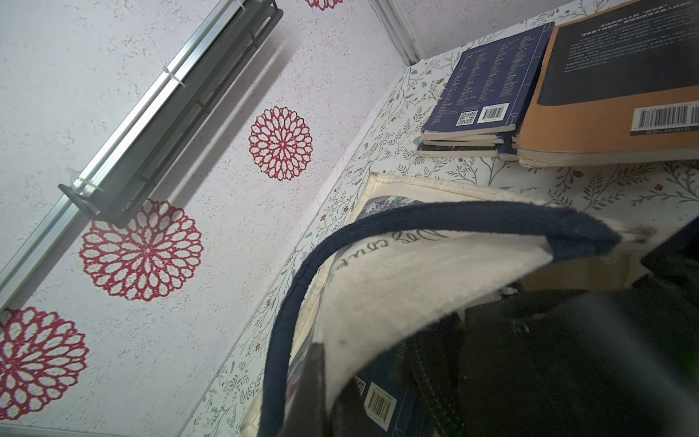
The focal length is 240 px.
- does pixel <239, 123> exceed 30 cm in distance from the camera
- yes
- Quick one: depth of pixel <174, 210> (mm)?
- It's 519 mm away.
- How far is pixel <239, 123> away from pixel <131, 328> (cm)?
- About 47 cm apart.
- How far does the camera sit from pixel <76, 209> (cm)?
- It's about 42 cm away.
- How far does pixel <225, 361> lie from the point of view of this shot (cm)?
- It's 62 cm away.
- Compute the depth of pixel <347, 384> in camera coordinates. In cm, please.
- The camera is 7 cm from pixel <347, 384>.
